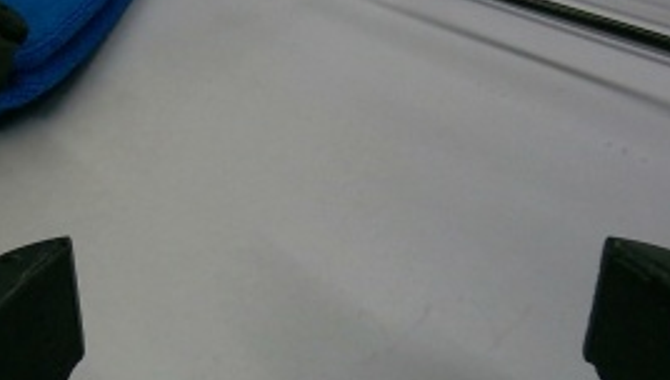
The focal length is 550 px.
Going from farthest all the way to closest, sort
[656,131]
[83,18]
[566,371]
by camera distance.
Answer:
[83,18], [656,131], [566,371]

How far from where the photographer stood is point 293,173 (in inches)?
7.14

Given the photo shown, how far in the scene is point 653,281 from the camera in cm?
7.8

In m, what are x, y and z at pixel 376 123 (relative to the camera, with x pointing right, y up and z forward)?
(0.014, 0.023, 0.192)

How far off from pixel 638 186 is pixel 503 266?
0.048m

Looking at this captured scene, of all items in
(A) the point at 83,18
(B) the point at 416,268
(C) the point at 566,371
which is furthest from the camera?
(A) the point at 83,18

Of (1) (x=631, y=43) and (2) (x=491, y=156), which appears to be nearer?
(2) (x=491, y=156)

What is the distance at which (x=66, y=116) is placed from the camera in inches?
8.48

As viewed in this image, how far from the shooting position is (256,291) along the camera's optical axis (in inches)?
6.09

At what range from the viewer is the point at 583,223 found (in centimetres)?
15.8

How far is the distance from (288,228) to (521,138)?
3.13 inches

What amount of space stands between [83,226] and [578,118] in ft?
0.547

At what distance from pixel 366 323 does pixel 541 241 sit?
2.13 inches

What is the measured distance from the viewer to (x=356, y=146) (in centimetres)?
18.6

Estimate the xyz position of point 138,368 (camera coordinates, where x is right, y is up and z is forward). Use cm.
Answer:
(-5.4, -4.9, 14.3)

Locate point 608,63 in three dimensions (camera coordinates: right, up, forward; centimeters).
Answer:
(9.3, 4.3, 19.7)

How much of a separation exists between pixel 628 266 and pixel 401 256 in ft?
0.261

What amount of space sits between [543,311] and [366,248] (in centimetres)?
4.9

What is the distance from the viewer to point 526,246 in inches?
6.11

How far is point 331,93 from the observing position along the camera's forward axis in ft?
0.670

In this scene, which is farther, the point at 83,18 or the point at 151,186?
the point at 83,18

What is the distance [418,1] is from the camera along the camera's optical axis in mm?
234

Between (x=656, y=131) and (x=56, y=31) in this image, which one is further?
(x=56, y=31)
